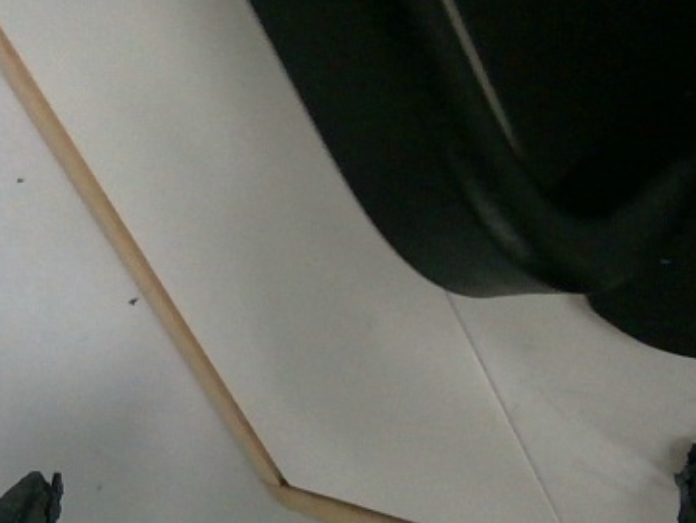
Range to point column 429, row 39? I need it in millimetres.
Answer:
53 mm.
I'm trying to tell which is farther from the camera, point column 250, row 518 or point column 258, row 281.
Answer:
Point column 250, row 518.
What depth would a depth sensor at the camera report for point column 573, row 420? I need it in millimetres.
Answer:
115 mm.
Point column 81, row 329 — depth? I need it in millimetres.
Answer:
200 mm.
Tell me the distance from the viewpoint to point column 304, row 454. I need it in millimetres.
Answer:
196 mm.
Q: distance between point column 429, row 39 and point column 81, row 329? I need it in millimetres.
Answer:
169 mm.
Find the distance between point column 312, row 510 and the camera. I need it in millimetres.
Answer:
213 mm.
